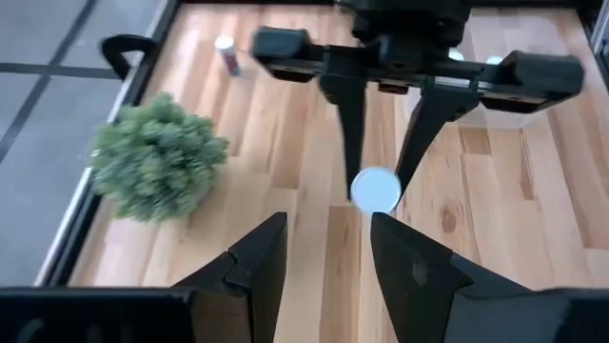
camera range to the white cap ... 6.7 in.
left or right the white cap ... Right.
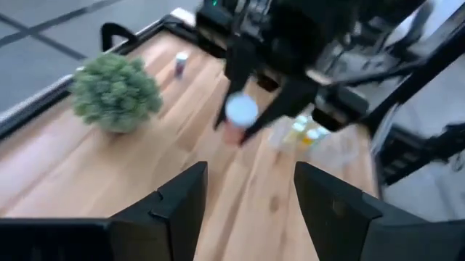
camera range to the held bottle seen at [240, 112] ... 7.5 in.
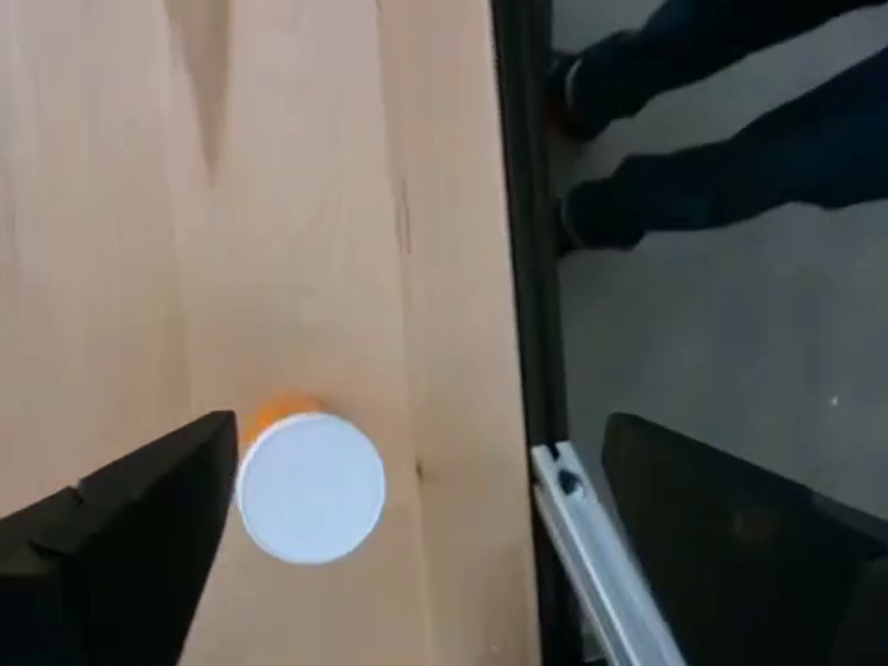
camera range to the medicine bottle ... 7.6 in.
